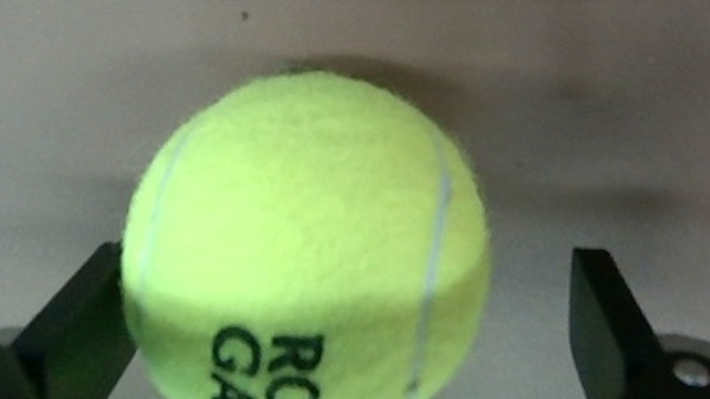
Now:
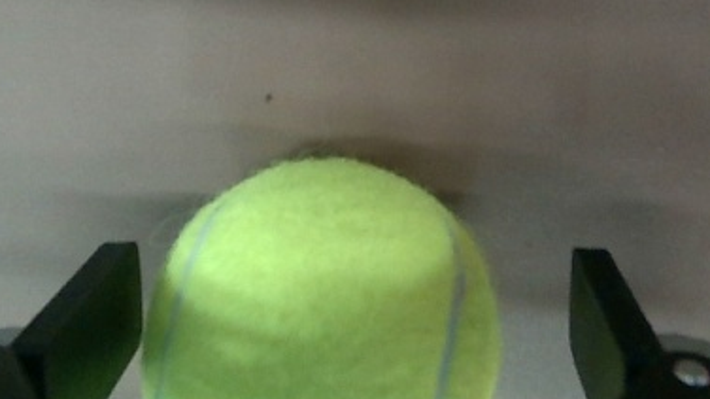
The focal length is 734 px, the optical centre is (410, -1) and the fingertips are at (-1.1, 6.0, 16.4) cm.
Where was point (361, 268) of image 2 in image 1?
[340, 174]
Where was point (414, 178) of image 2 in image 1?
[396, 89]
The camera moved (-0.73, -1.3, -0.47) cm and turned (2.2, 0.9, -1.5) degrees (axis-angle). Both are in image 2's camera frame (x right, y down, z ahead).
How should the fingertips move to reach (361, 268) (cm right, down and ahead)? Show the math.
In image 1: (340, 174)
Lens distortion: small
Corrected for the turn = (340, 174) rotated by (-2.2, -0.9, 1.5) degrees = (323, 202)
Disparity in y = 202 - 268 = -66 px
Pixels from centre = 202 - (-1) = 203 px
Depth = (focal length · move down - pixels from centre · move ahead) / disparity = (734 · (-1.3) - 203 · (-0.47)) / (-66) = (-954.2 - (-95.41)) / (-66) = -858.79 / (-66) = 13.0 cm
Right of the camera = (x - centre x) · depth / focal length = (361 - 410) · 13.0 / 734 = -0.9 cm
Down from the camera = (y - centre y) · depth / focal length = (268 - (-1)) · 13.0 / 734 = 4.8 cm
From the fingertips = (right, down, depth) - fingertips = (-0.9, 4.8, 13.0) - (-1.1, 6.0, 16.4) = (0.2, -1.2, -3.4) cm
Would closing now pinch that exact spot? maybe
